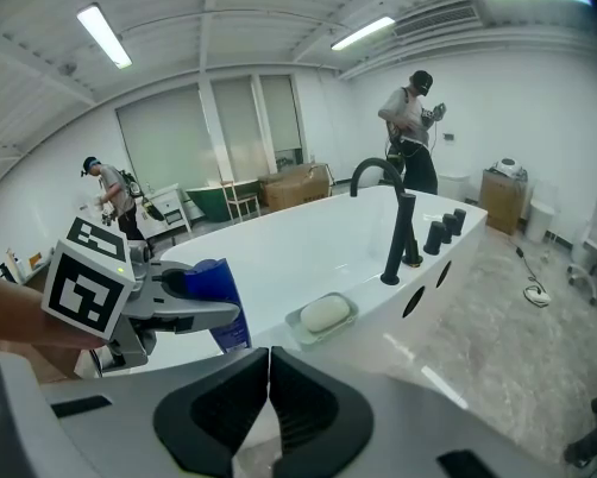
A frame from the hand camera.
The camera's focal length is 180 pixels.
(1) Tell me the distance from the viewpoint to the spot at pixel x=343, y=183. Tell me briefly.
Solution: 4.48 m from the camera.
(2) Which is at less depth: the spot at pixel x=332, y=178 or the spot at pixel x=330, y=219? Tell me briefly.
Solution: The spot at pixel x=330, y=219 is closer to the camera.
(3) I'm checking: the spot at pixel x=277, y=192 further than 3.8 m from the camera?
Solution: No.
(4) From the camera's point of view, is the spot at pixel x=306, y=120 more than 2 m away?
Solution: Yes.
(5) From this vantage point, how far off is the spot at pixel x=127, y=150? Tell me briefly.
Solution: It's roughly 2.31 m from the lens.
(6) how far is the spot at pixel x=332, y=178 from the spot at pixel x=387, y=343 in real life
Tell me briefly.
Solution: They're about 2.59 m apart.
